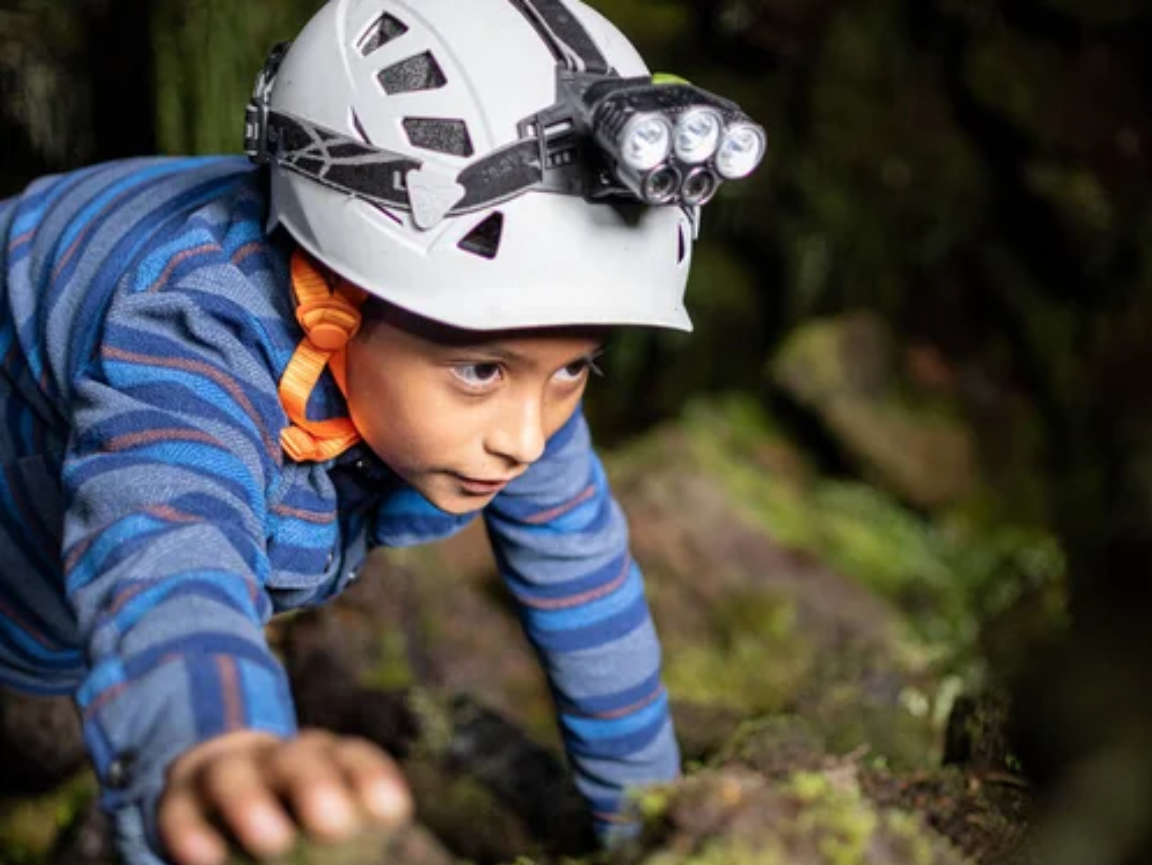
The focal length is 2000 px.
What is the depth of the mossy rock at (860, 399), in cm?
224.5
